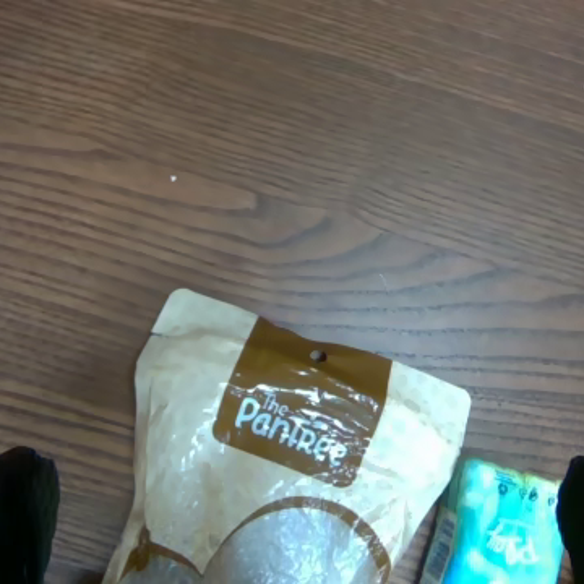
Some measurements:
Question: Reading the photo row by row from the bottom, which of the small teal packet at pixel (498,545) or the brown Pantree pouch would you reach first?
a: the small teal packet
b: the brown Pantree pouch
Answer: a: the small teal packet

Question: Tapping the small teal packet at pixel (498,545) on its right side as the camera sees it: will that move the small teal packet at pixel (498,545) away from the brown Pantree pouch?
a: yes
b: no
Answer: b: no

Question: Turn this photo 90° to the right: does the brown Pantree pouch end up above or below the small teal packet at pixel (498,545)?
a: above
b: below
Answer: a: above

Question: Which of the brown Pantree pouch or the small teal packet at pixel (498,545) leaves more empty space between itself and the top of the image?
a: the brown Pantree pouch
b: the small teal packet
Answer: b: the small teal packet

